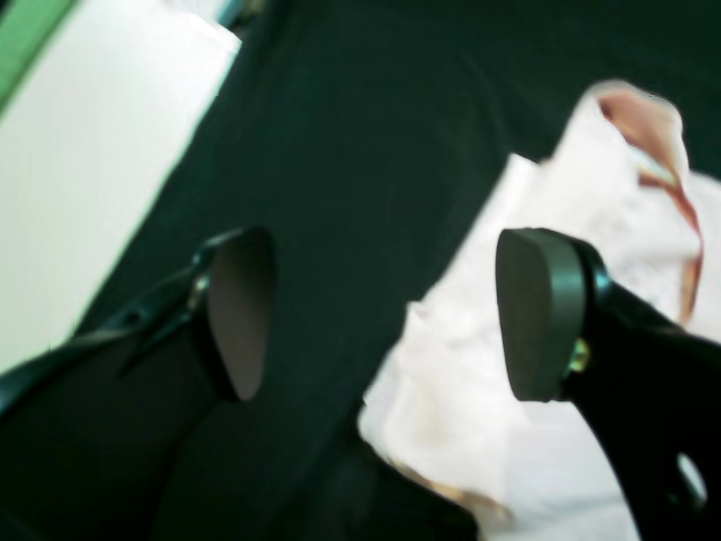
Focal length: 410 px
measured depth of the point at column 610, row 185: 194 millimetres
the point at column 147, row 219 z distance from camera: 326 millimetres
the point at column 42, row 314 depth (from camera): 365 millimetres
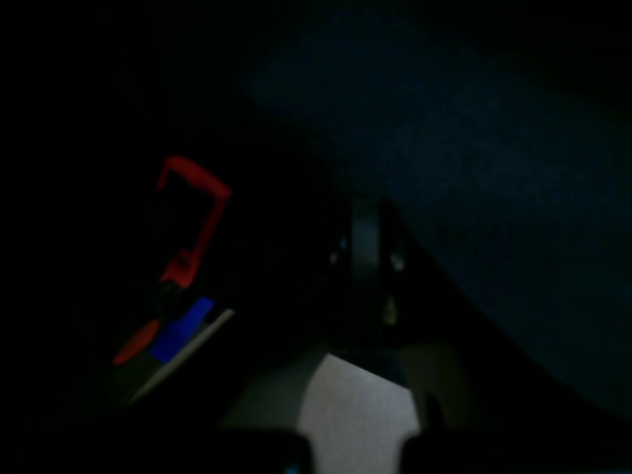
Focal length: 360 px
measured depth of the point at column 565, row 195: 106 millimetres
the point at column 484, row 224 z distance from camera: 120 millimetres
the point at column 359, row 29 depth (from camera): 118 millimetres
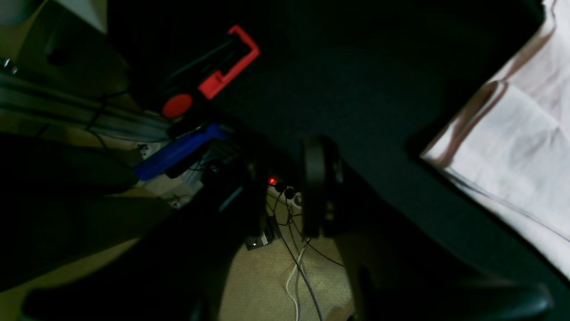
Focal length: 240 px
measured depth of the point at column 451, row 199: 170 millimetres
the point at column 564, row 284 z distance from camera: 156 millimetres
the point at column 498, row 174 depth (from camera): 164 millimetres
